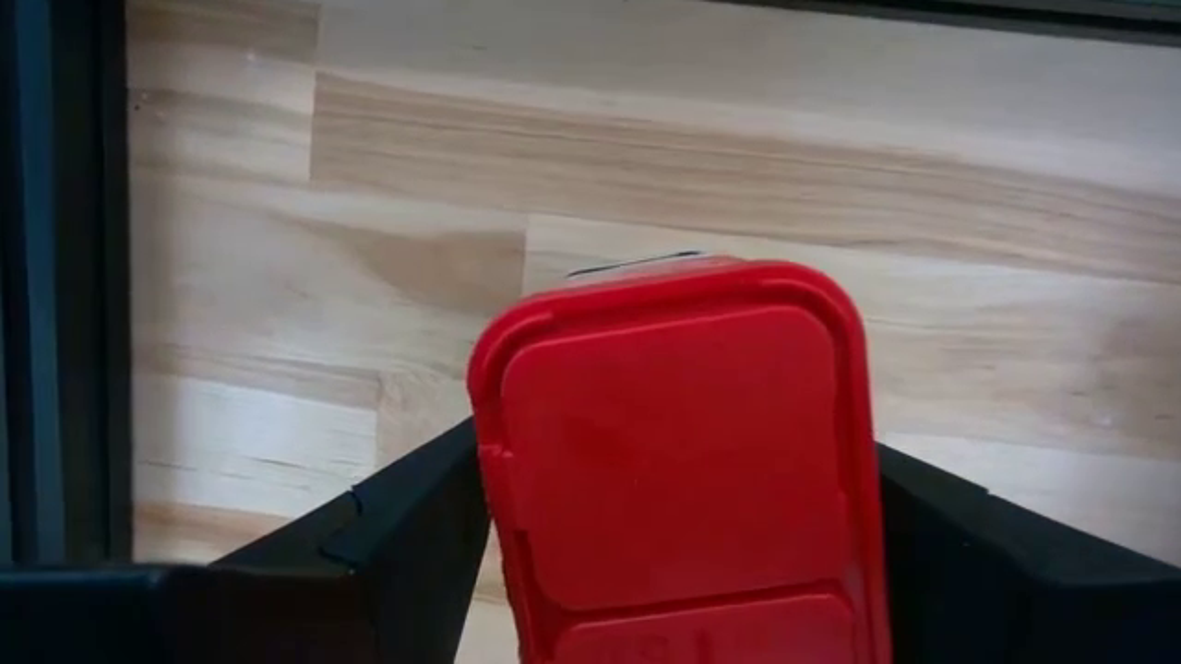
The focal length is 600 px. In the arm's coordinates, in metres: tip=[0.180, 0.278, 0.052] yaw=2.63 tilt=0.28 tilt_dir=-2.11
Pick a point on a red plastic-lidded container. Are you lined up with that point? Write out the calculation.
Red plastic-lidded container: at (670, 380)
Spot straight below the gripper: (650, 442)
Offset right in the picture ≈ -0.001 m
Offset up in the picture ≈ 0.017 m
Picture right, in the arm's axes = (cos(yaw), sin(yaw)) = (cos(2.63), sin(2.63)) = (-0.872, 0.490)
Picture up, in the arm's axes = (-sin(yaw), cos(yaw)) = (-0.490, -0.872)
Move = offset right * picture right + offset up * picture up = -0.001 * (-0.872, 0.490) + 0.017 * (-0.490, -0.872) = (-0.007, -0.015) m
New position = tip + move = (0.180, 0.278) + (-0.007, -0.015) = (0.173, 0.263) m
Distance to move = sqrt((-0.007)^2 + (-0.015)^2) = 0.017 m
Lined up (within 0.02 m)? 0.017 < 0.02, so yes
